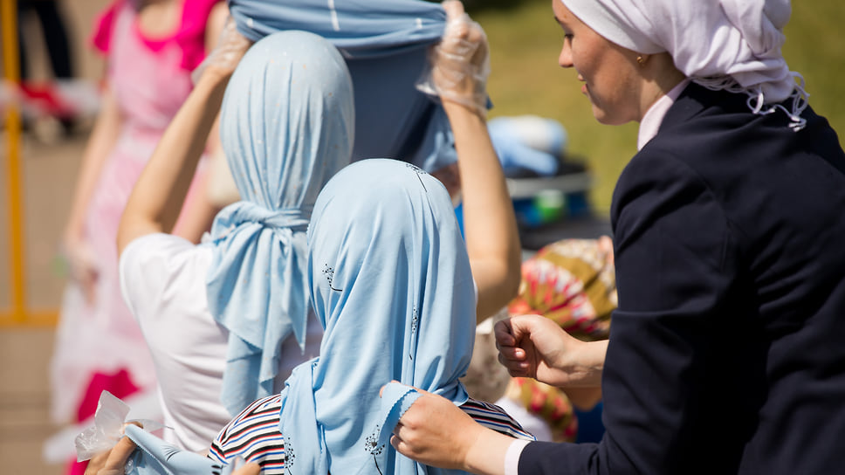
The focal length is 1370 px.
From point (470, 40) to the shirt collar near (657, 114) it is 0.61 m.
By my estimate, point (470, 40) is 2.14 m from the camera.
The distance from the camera to point (336, 328) is 1.61 m.
The distance from the camera to the girl wearing blue hijab near (251, 239) exceeds that to the shirt collar near (657, 114) by 0.27 m.
The depth of the light blue hijab near (277, 199) is 1.86 m.
In this photo, of point (734, 308) and point (223, 186), the one closer to the camera is point (734, 308).
The transparent plastic glove near (106, 427) appears at a camera distance of 1.71 m.
